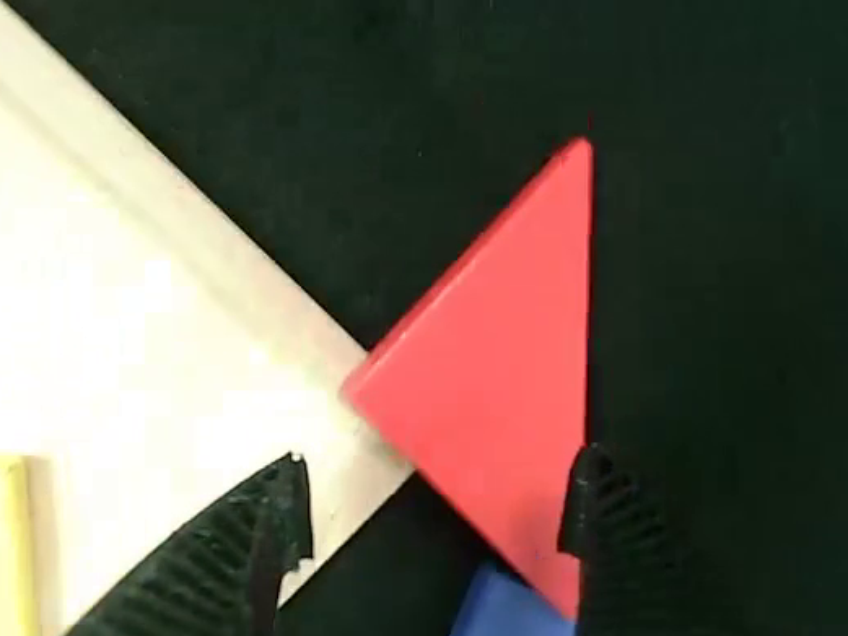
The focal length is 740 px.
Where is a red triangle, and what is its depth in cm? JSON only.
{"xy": [471, 386], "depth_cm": 14.5}
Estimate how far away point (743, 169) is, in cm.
15.8
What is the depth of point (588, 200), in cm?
14.6
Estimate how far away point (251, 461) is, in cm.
15.0
